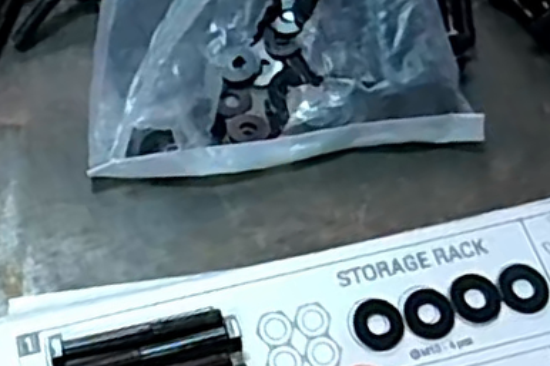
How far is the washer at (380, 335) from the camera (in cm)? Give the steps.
Opposite edges: (378, 298), (378, 351)
Physical size ~ 2.5 cm
Size in pixels = 351 - 298 = 53 px
Focal length ~ 810 px
Depth = focal length * physical size / size in pixels = 810 * 2.5 / 53 = 38.2 cm
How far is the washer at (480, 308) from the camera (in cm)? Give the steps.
Opposite edges: (450, 298), (501, 298)
Physical size ~ 2.5 cm
Size in pixels = 501 - 450 = 51 px
Depth = focal length * physical size / size in pixels = 810 * 2.5 / 51 = 39.7 cm
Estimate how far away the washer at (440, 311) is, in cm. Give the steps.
Opposite edges: (429, 288), (429, 340)
Physical size ~ 2.5 cm
Size in pixels = 340 - 288 = 52 px
Depth = focal length * physical size / size in pixels = 810 * 2.5 / 52 = 38.9 cm
